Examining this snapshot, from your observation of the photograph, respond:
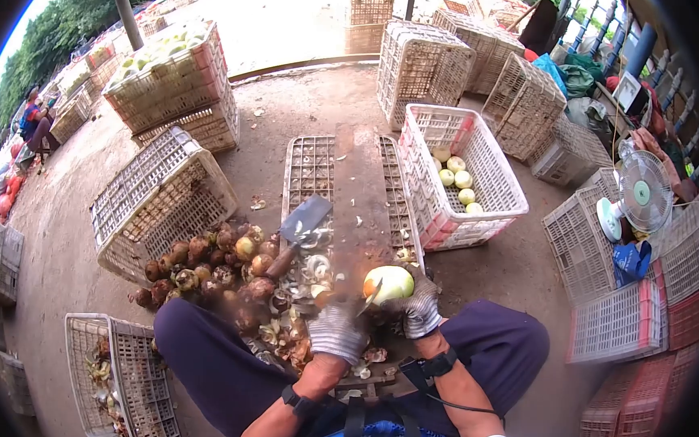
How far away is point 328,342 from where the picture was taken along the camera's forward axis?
33.2 cm

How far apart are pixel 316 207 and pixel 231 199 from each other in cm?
48.8

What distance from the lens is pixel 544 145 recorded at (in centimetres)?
107.5

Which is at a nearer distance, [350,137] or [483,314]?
[483,314]

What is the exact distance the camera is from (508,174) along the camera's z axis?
781 mm

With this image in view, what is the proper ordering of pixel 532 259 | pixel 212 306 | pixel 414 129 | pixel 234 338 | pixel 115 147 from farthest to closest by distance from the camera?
pixel 115 147 > pixel 532 259 > pixel 414 129 > pixel 212 306 > pixel 234 338

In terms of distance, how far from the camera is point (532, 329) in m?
0.347

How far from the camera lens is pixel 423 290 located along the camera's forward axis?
386 mm

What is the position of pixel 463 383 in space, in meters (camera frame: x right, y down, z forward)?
(0.196, 0.277, 0.322)

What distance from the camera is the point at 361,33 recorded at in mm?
1309

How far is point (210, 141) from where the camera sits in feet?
3.344

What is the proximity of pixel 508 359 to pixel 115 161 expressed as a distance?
81.48 inches

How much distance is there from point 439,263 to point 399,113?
33.64 inches

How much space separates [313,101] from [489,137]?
0.924 m

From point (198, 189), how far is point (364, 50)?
1357 millimetres

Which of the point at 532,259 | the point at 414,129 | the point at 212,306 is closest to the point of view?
the point at 212,306

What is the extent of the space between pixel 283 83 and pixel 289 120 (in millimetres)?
373

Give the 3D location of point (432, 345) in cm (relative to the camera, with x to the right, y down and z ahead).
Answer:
(14.0, 21.0, 35.9)

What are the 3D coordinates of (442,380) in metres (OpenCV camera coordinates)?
(0.164, 0.278, 0.342)

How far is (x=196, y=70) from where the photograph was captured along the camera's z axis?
2.240 ft

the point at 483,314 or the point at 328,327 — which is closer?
the point at 328,327

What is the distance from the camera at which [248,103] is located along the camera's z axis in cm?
124.9
